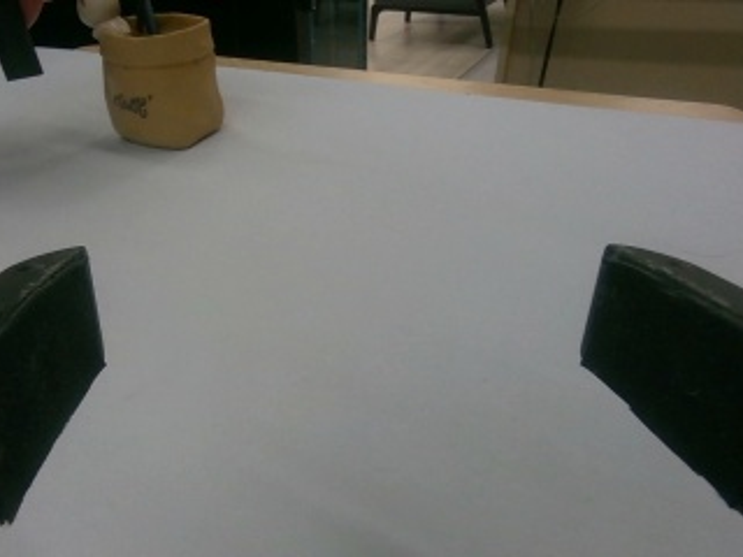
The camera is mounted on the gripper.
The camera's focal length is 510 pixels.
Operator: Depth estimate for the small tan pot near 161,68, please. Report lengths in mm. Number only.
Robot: 331
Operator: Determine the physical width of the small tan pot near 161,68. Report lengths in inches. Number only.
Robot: 3.1
